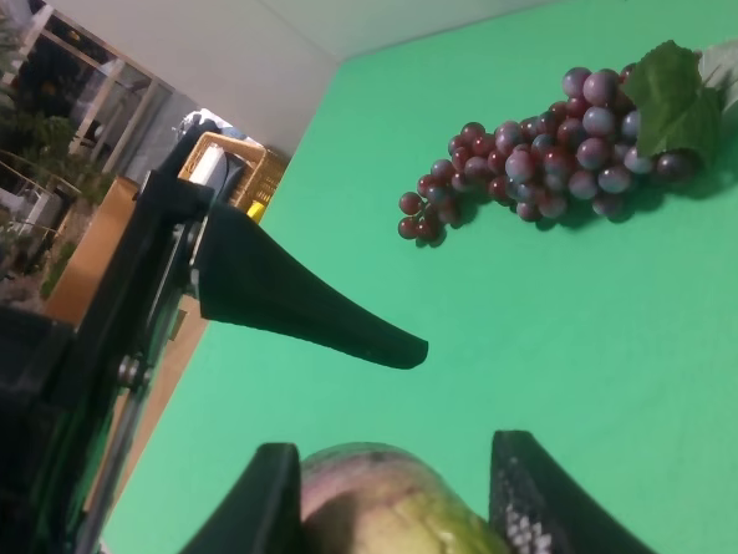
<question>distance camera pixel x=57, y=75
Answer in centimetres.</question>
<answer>394.2 cm</answer>
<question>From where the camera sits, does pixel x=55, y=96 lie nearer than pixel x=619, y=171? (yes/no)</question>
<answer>No</answer>
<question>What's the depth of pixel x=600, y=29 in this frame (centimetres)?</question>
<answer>56.2 cm</answer>
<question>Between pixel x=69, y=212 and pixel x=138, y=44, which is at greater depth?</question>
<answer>Pixel x=69, y=212</answer>
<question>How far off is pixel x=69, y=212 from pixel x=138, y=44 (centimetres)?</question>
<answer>318.3 cm</answer>
